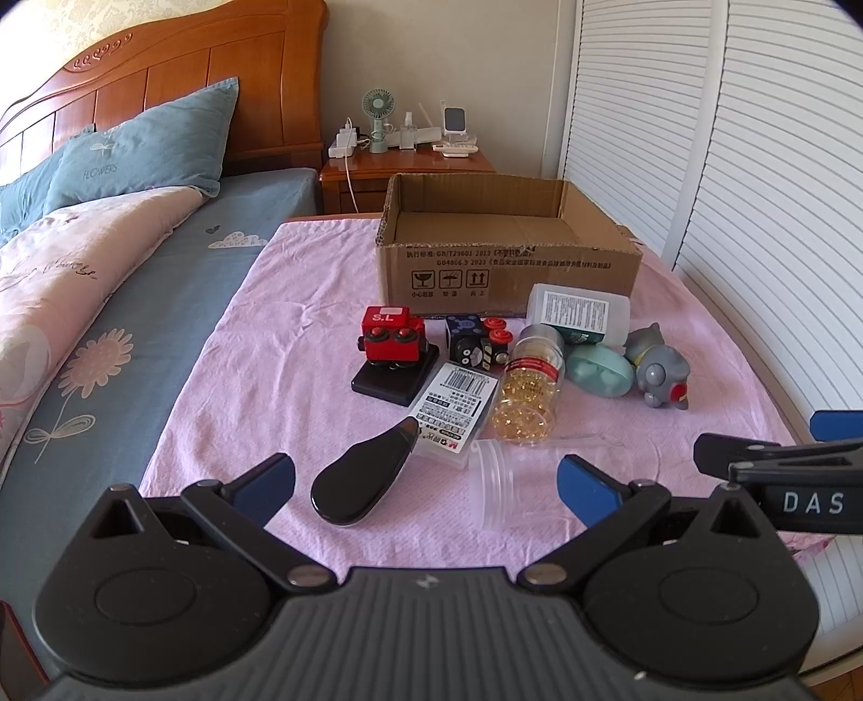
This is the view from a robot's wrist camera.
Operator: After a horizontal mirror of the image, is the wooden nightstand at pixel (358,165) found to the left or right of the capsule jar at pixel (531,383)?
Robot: right
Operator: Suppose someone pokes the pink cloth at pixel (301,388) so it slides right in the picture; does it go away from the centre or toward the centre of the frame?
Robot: toward the centre
